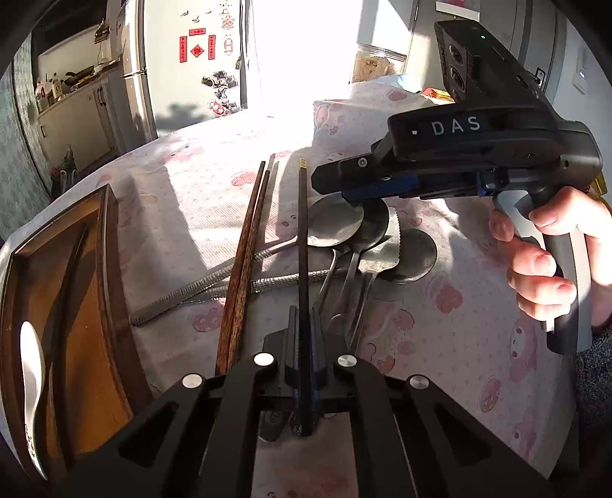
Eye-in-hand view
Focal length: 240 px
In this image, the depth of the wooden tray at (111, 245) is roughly 14.1 cm.
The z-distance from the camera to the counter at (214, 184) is 21.5 cm.
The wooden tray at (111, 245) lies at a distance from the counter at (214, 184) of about 11.6 cm.
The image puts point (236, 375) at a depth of 6.6 cm.
